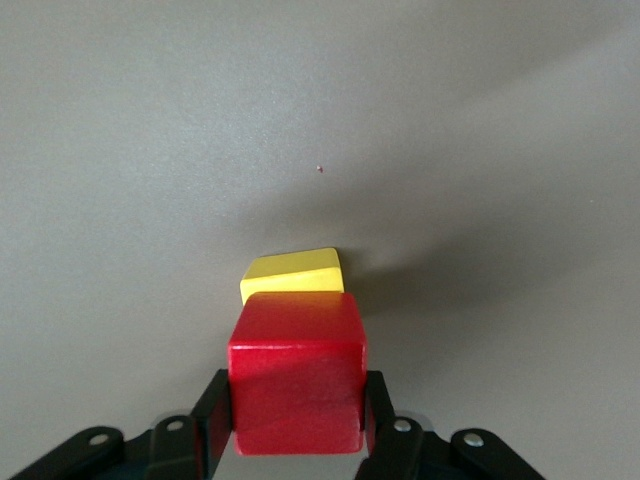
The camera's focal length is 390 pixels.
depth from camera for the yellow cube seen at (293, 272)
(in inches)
7.6

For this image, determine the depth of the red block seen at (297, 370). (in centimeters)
14.3

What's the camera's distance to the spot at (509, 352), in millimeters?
250

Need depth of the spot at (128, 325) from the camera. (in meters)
0.238

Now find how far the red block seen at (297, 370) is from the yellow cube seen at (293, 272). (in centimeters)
6.0

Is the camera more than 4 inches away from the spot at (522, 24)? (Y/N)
Y

